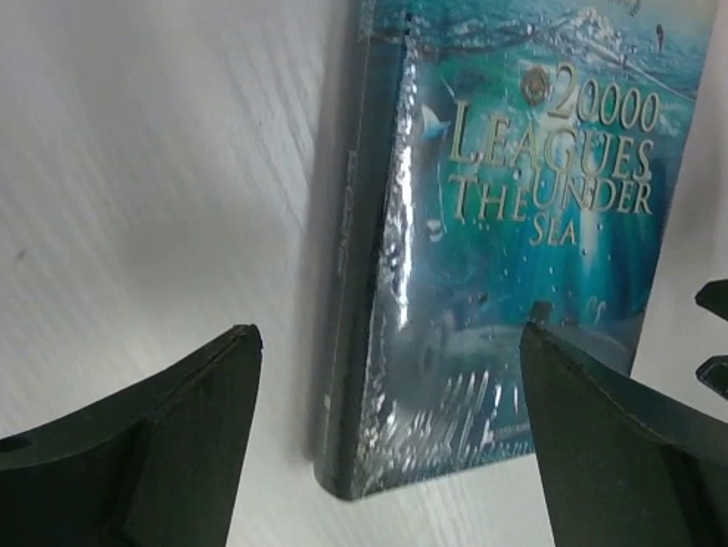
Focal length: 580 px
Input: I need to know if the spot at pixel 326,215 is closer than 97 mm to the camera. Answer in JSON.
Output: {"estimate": false}
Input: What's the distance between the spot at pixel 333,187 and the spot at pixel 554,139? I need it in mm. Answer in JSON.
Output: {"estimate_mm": 81}
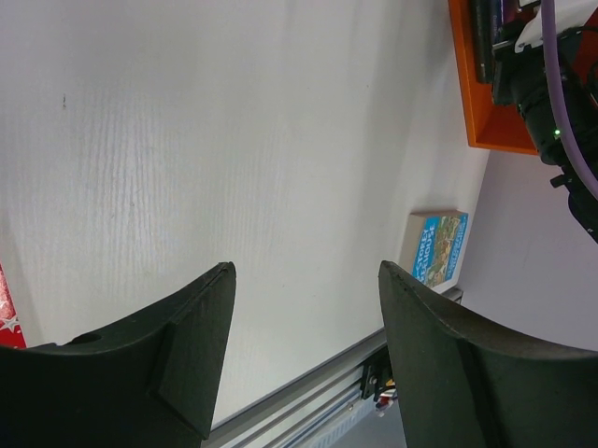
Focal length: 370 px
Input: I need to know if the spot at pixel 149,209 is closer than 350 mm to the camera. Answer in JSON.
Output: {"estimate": true}
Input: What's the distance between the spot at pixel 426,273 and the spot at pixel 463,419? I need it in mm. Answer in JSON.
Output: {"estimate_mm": 546}
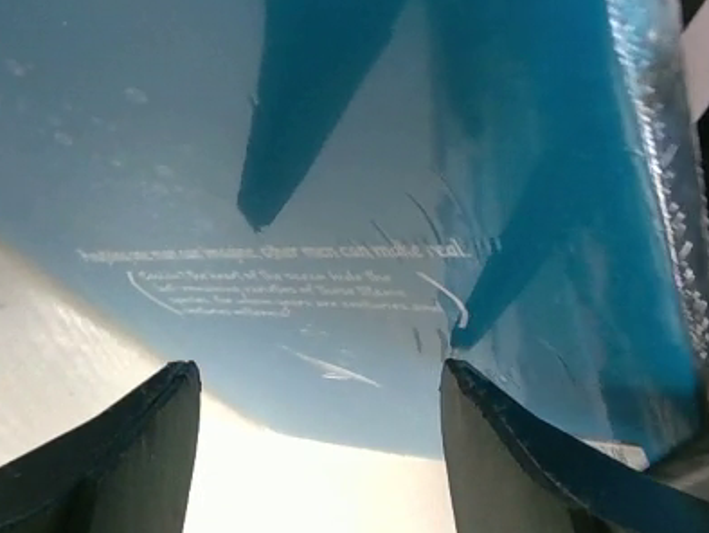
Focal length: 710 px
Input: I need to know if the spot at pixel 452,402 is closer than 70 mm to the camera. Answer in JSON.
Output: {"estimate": false}
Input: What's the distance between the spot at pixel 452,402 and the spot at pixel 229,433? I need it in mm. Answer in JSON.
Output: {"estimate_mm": 139}
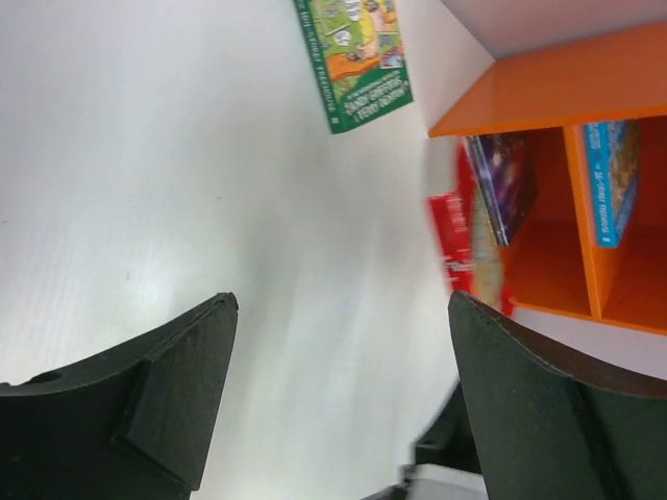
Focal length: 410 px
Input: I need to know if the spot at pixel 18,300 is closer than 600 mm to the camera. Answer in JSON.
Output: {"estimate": true}
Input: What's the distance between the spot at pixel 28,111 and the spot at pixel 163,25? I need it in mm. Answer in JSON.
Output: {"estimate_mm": 121}
